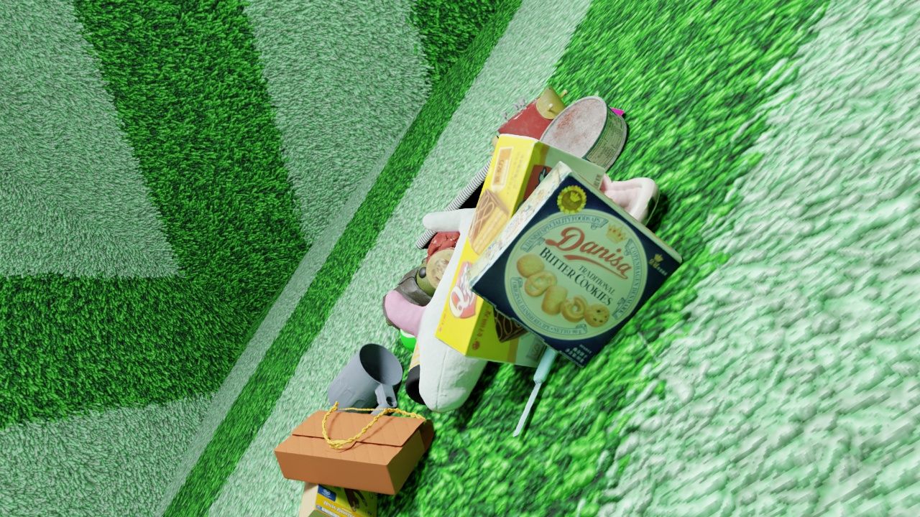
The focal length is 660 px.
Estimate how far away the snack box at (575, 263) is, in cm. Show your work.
Edge pixels: (512, 215), (633, 315)
Actual span ≈ 14.8 cm
Span in pixels = √((633 − 512)² + (315 − 215)²) = 157 px
Distance = focal length × actual span / span in pixels = 660 × 14.8 / 157 = 62.2 cm
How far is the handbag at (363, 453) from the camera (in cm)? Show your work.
Edge pixels: (280, 442), (417, 464)
Actual span ≈ 17.5 cm
Span in pixels = √((417 − 280)² + (464 − 442)²) = 139 px
Distance = focal length × actual span / span in pixels = 660 × 17.5 / 139 = 83.1 cm
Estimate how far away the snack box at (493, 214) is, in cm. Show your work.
Edge pixels: (554, 147), (479, 358)
Actual span ≈ 23.8 cm
Span in pixels = √((554 − 479)² + (358 − 147)²) = 224 px
Distance = focal length × actual span / span in pixels = 660 × 23.8 / 224 = 70.1 cm
